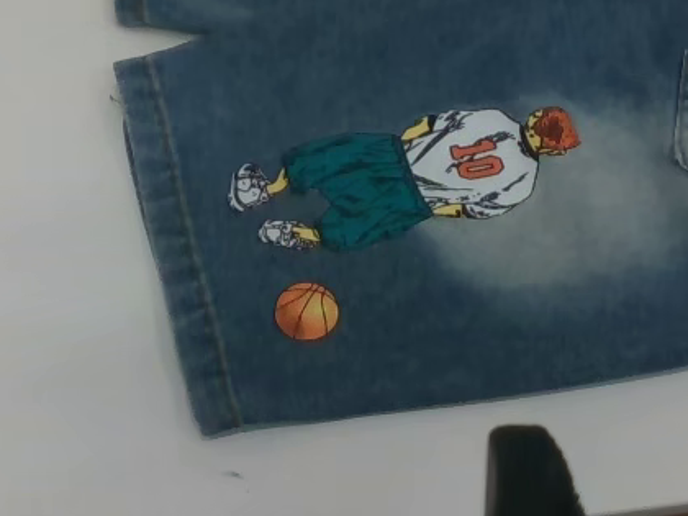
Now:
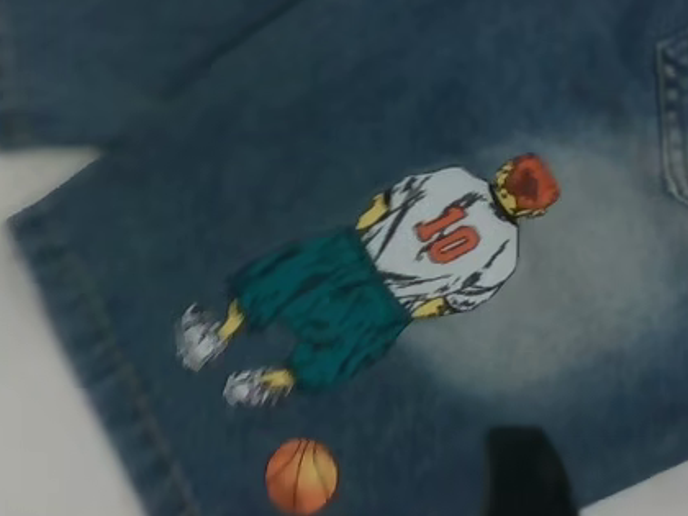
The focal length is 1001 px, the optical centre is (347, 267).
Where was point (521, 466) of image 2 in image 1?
on the gripper
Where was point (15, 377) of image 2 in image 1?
[94, 171]
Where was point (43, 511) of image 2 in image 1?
[91, 267]
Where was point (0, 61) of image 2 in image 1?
out of view
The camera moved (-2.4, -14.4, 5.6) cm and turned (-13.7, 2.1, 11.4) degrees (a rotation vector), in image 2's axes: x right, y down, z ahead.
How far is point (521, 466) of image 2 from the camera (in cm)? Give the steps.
In image 1: it moves with the camera, so can't triangulate
Estimated depth ≈ 11.6 cm
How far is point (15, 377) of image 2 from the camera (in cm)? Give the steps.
In image 1: (94, 171)
Lens distortion: small
Corrected for the turn = (94, 171) rotated by (13.7, -2.1, -11.4) degrees = (2, -21)
Disparity in y = -21 - 377 = -398 px
Pixels from centre = -21 - 267 = -288 px
Depth = (focal length * move down - pixels from centre * move ahead) / disparity = (1001 * (-14.4) - (-288) * 5.6) / (-398) = (-14414.4 - (-1612.8)) / (-398) = -12801.6 / (-398) = 32.2 cm
